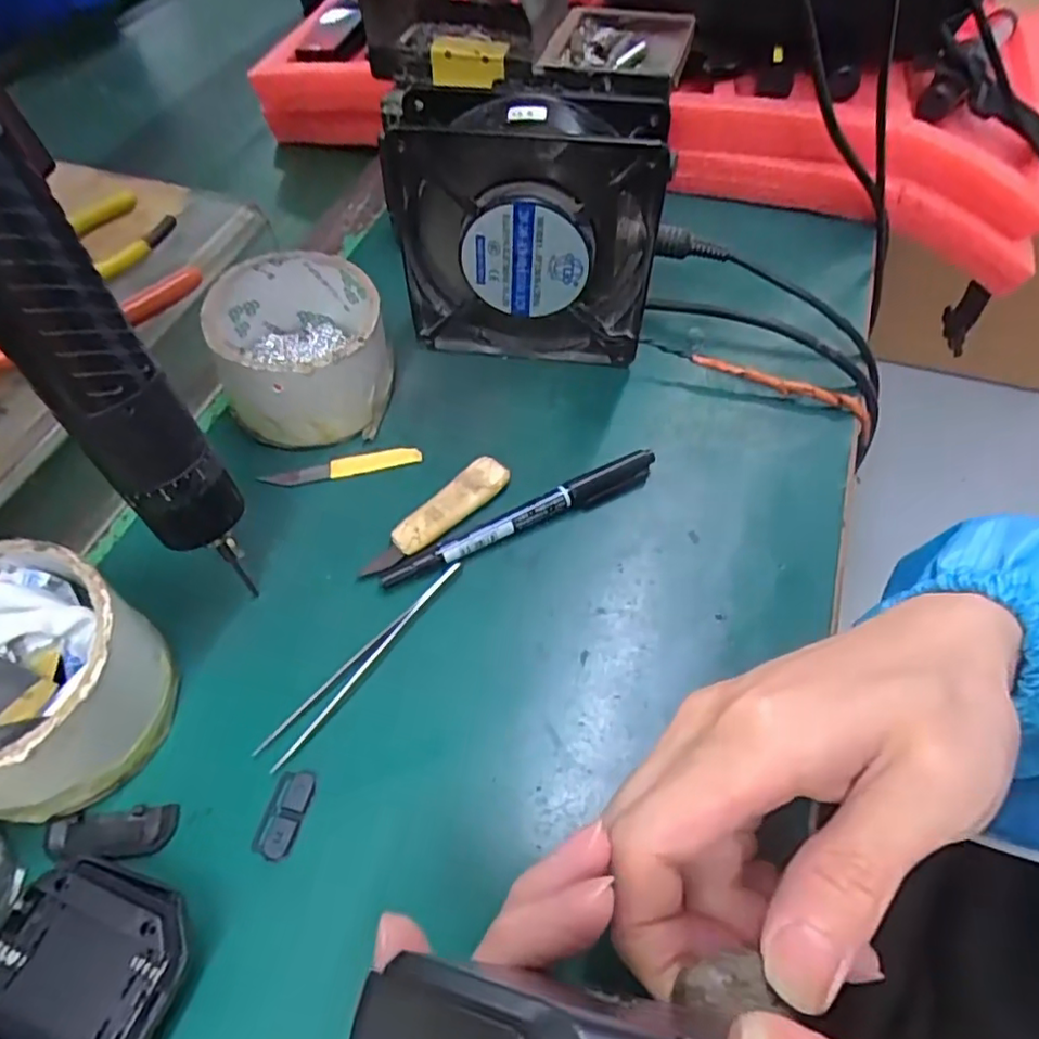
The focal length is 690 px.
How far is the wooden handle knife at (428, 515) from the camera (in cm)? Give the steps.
Opposite edges: (358, 579), (500, 462)
True size across the view ≈ 8.3 cm
Apparent size = √((500 - 358)² + (579 - 462)²) = 184 px
Depth = focal length · true size / apparent size = 690 · 8.3 / 184 = 31.1 cm
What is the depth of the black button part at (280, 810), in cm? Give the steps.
Opposite edges: (304, 771), (266, 860)
True size across the view ≈ 3.5 cm
Apparent size = √((304 - 266)² + (860 - 771)²) = 97 px
Depth = focal length · true size / apparent size = 690 · 3.5 / 97 = 24.9 cm
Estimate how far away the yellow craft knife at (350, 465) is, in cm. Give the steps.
Opposite edges: (263, 482), (421, 451)
True size across the view ≈ 7.8 cm
Apparent size = √((421 - 263)² + (482 - 451)²) = 161 px
Depth = focal length · true size / apparent size = 690 · 7.8 / 161 = 33.4 cm
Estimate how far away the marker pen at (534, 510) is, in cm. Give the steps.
Opposite edges: (381, 587), (654, 459)
True size across the view ≈ 13.7 cm
Apparent size = √((654 - 381)² + (587 - 459)²) = 302 px
Depth = focal length · true size / apparent size = 690 · 13.7 / 302 = 31.3 cm
